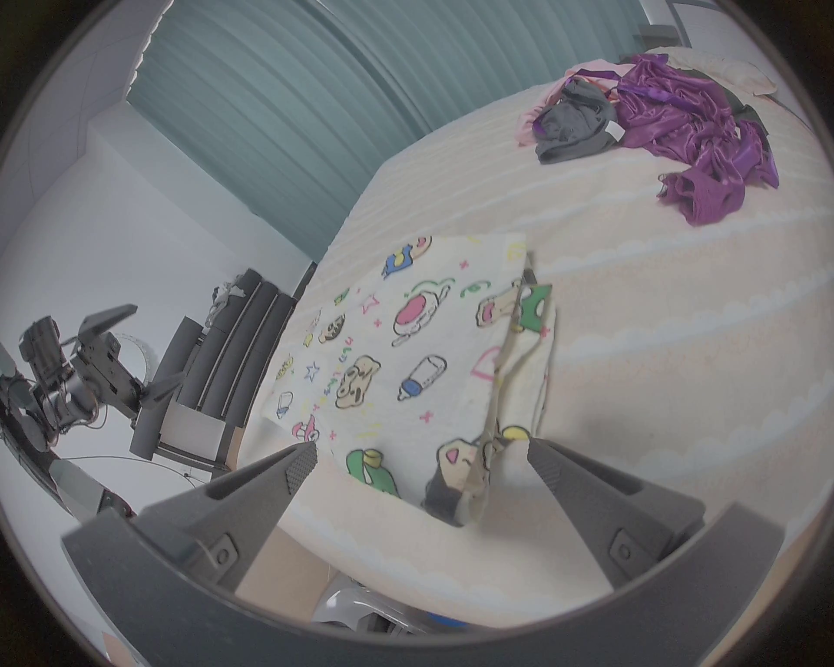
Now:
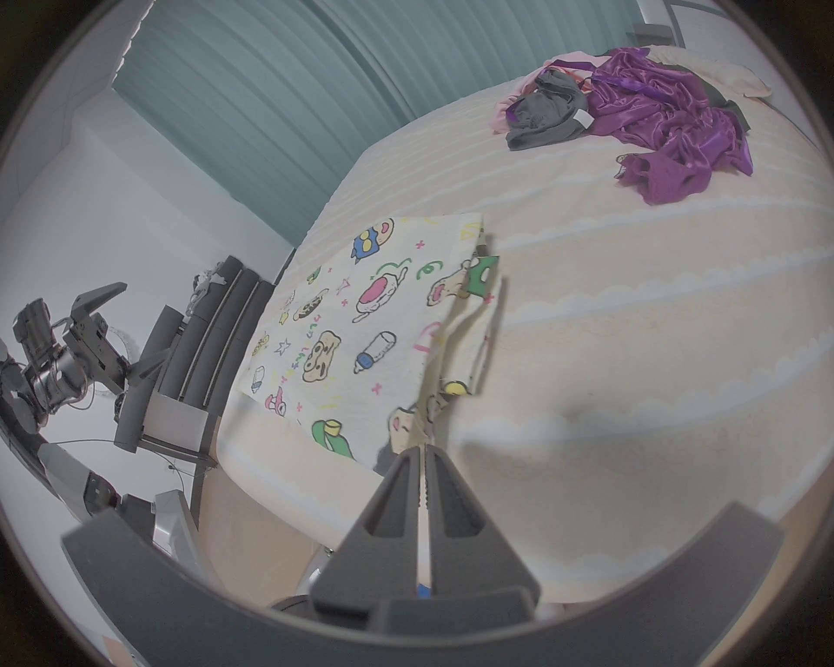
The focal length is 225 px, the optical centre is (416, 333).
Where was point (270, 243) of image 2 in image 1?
[288, 256]
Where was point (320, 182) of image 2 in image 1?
[337, 196]
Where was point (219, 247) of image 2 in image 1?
[235, 258]
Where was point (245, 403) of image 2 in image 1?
[269, 427]
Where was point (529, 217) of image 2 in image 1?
[573, 238]
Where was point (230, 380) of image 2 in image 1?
[250, 393]
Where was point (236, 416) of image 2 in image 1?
[259, 440]
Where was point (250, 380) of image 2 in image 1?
[275, 405]
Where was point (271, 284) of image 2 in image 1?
[290, 297]
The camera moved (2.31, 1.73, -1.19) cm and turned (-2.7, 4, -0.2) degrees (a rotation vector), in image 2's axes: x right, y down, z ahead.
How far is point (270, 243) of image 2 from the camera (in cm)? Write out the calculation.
Same point in image 1: (288, 256)
Lens distortion: too large to triangulate
Depth ≈ 180.3 cm
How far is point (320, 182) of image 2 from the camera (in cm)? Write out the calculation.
Same point in image 1: (337, 196)
Lens distortion: too large to triangulate
Depth ≈ 147.8 cm
